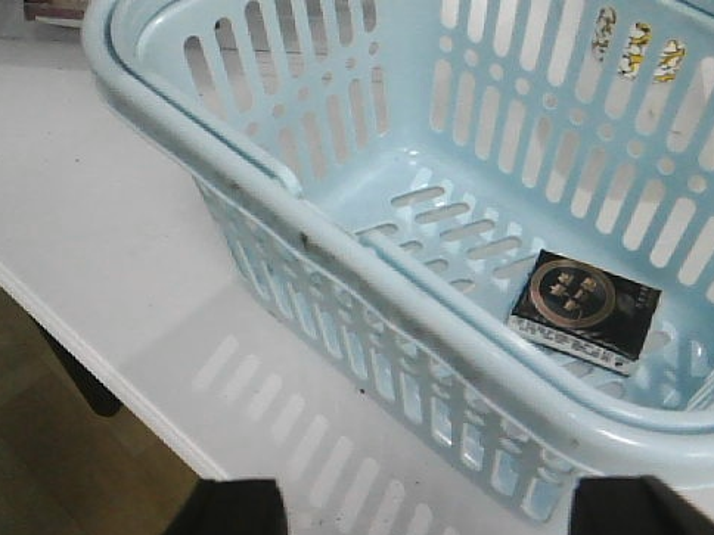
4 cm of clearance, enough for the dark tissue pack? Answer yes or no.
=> No.
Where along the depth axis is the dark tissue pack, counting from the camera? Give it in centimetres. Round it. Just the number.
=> 41
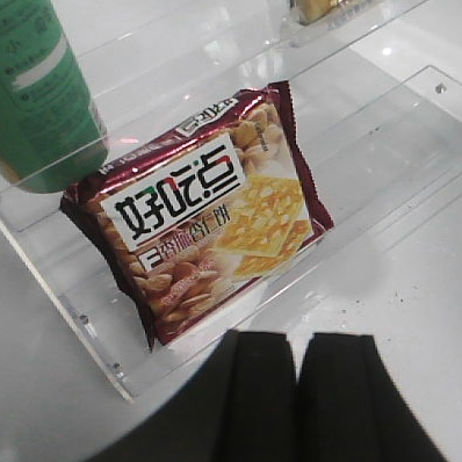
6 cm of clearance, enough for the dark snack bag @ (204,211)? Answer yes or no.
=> No.
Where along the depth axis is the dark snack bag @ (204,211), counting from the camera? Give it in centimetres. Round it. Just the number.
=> 33
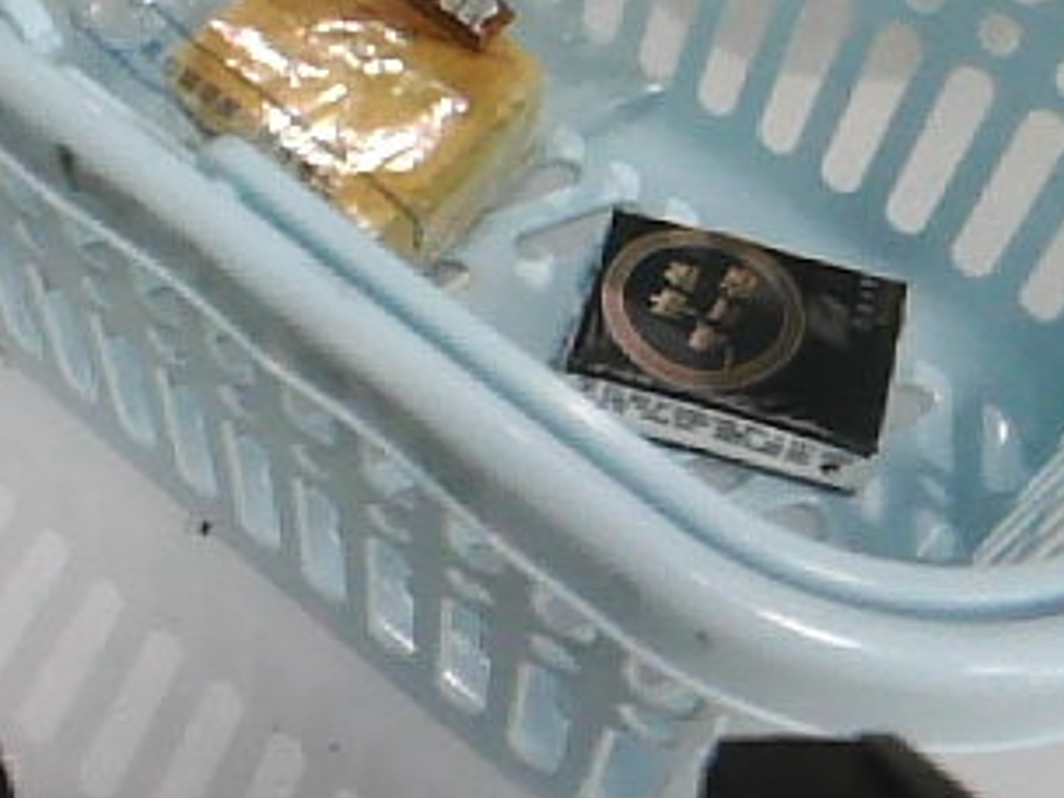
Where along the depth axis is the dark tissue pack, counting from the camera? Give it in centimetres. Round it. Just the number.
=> 40
